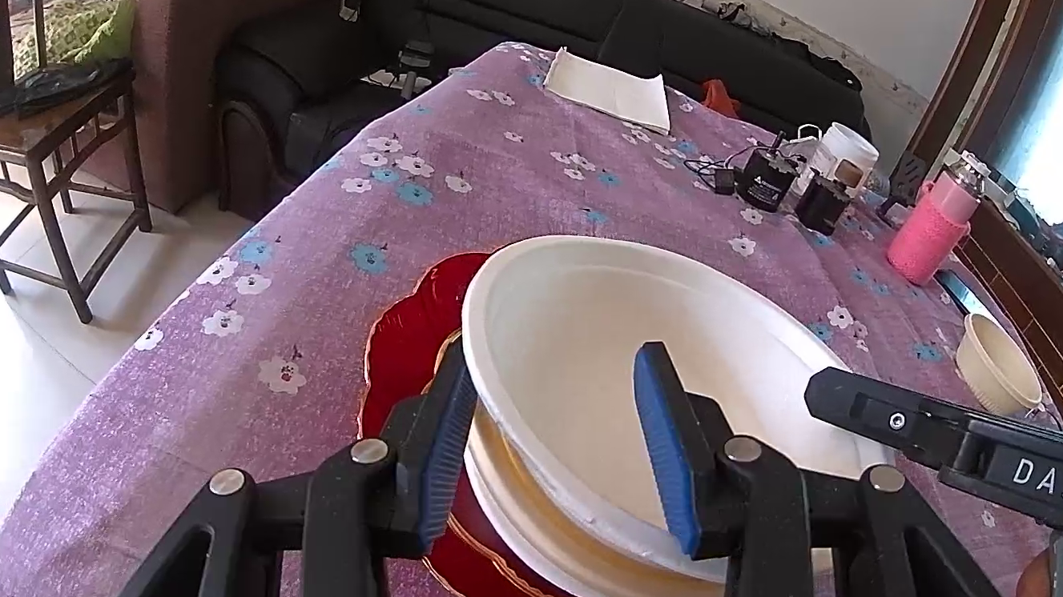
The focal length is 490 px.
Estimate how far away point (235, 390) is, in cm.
16.8
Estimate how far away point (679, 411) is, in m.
0.092
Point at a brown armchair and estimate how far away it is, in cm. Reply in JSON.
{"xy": [239, 9], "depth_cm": 102.7}
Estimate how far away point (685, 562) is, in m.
0.077
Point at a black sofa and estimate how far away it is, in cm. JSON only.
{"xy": [560, 9], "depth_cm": 147.0}
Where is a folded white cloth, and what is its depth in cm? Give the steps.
Location: (612, 89)
Edges: (549, 66), (668, 107)
Size in the image = √((668 − 549)² + (107 − 66)²) = 126 px
Real size ≈ 17.8 cm
Distance = focal length × real size ÷ size in the image = 490 × 17.8 ÷ 126 = 69.2 cm
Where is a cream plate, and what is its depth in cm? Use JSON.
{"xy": [608, 569], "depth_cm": 8.8}
